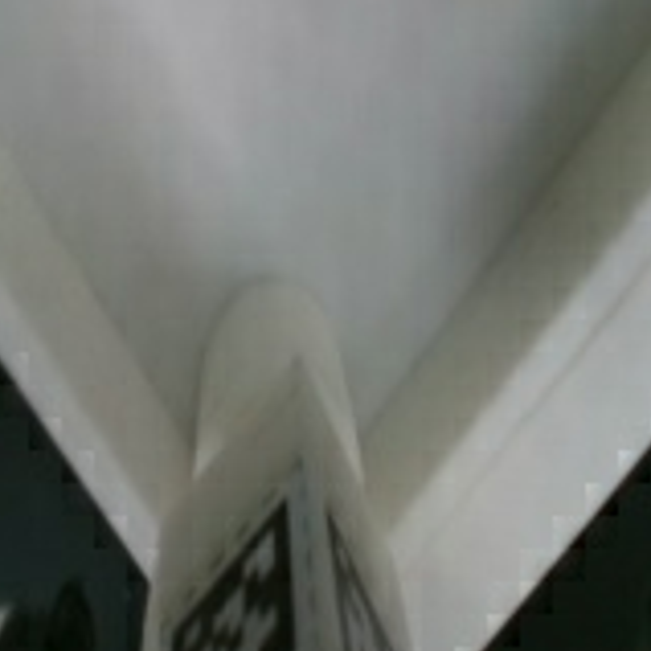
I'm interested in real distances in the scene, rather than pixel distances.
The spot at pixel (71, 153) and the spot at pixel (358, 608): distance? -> 8.3cm
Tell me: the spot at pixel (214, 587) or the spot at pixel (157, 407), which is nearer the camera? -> The spot at pixel (214, 587)
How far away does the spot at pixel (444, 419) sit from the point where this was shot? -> 13.4cm
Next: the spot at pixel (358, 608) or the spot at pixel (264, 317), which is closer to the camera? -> The spot at pixel (358, 608)
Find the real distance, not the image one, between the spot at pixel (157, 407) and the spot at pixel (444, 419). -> 6.2cm
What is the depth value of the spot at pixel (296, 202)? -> 14.0cm
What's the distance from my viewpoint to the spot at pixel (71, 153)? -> 13.2cm
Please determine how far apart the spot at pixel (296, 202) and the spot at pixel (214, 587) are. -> 6.0cm
